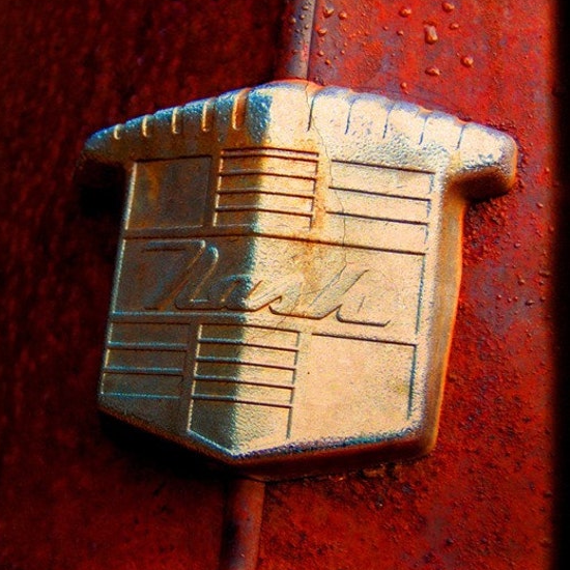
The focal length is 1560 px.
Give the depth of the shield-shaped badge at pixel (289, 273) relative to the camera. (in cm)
about 34.4 cm
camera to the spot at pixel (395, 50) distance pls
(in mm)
about 372 mm
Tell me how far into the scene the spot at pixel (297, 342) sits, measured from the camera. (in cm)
about 34.2 cm
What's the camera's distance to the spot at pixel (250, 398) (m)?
about 0.340 m
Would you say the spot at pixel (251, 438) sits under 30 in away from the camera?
yes
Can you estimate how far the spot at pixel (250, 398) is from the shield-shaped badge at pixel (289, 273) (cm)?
about 2.9 cm
